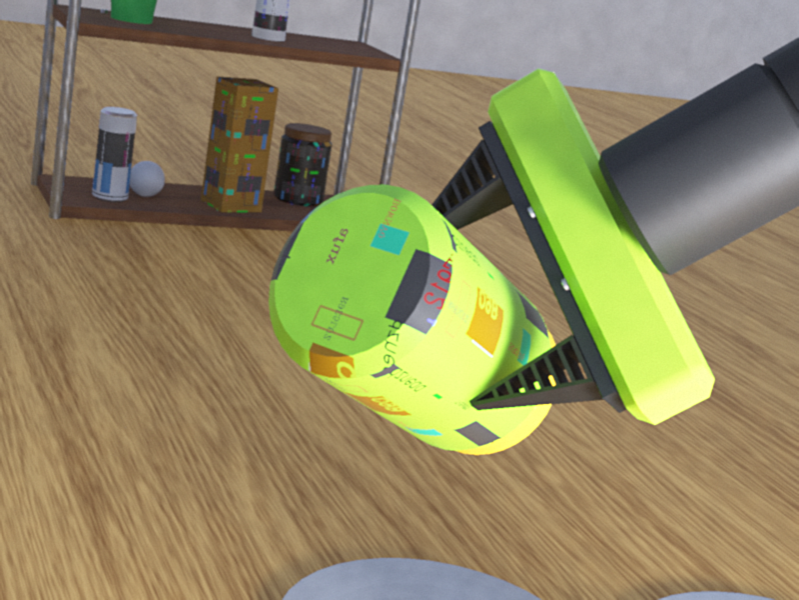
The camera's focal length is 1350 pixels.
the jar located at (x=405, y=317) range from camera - 1.5 feet
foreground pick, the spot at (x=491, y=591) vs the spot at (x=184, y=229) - The spot at (x=491, y=591)
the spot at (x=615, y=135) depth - 11.9 feet
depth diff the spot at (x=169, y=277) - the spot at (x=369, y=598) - 2.4 feet
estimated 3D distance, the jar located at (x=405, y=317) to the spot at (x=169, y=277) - 4.4 feet
